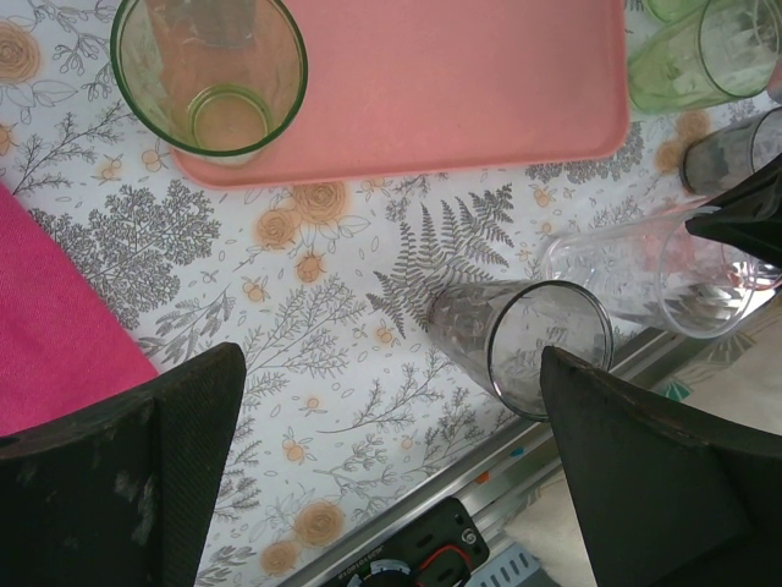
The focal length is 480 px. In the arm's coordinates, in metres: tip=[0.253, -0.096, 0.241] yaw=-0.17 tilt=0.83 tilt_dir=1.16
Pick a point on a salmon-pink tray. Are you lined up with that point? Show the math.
Salmon-pink tray: pixel (477, 73)
Where the gripper would land if lowered vertically: (317, 298)
Offset right in the image ≈ 0.131 m
Offset up in the image ≈ 0.183 m
Image right, in the arm's axes = (cos(yaw), sin(yaw)) = (cos(-0.17), sin(-0.17)) = (0.986, -0.169)
Image up, in the arm's axes = (-sin(yaw), cos(yaw)) = (0.169, 0.986)
Move = offset right * image right + offset up * image up = 0.131 * (0.986, -0.169) + 0.183 * (0.169, 0.986) = (0.160, 0.158) m
Target = tip + move = (0.253, -0.096) + (0.160, 0.158) = (0.413, 0.062) m
Length of the move = sqrt(0.160^2 + 0.158^2) = 0.225 m
Lined up (within 0.02 m)? 0.225 >= 0.02, so no
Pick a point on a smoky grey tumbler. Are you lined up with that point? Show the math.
Smoky grey tumbler: pixel (519, 333)
Where the gripper would land if lowered vertically: (317, 298)
Offset right in the image ≈ 0.107 m
Offset up in the image ≈ -0.013 m
Image right, in the arm's axes = (cos(yaw), sin(yaw)) = (cos(-0.17), sin(-0.17)) = (0.986, -0.169)
Image up, in the arm's axes = (-sin(yaw), cos(yaw)) = (0.169, 0.986)
Move = offset right * image right + offset up * image up = 0.107 * (0.986, -0.169) + (-0.013) * (0.169, 0.986) = (0.103, -0.031) m
Target = tip + move = (0.253, -0.096) + (0.103, -0.031) = (0.356, -0.127) m
Length of the move = sqrt(0.103^2 + (-0.031)^2) = 0.108 m
Lined up (within 0.02 m)? 0.108 >= 0.02, so no
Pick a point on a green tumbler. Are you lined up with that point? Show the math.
Green tumbler: pixel (210, 70)
Where the gripper would land if lowered vertically: (317, 298)
Offset right in the image ≈ -0.072 m
Offset up in the image ≈ 0.154 m
Image right, in the arm's axes = (cos(yaw), sin(yaw)) = (cos(-0.17), sin(-0.17)) = (0.986, -0.169)
Image up, in the arm's axes = (-sin(yaw), cos(yaw)) = (0.169, 0.986)
Move = offset right * image right + offset up * image up = -0.072 * (0.986, -0.169) + 0.154 * (0.169, 0.986) = (-0.045, 0.164) m
Target = tip + move = (0.253, -0.096) + (-0.045, 0.164) = (0.208, 0.068) m
Length of the move = sqrt((-0.045)^2 + 0.164^2) = 0.170 m
Lined up (within 0.02 m)? 0.170 >= 0.02, so no
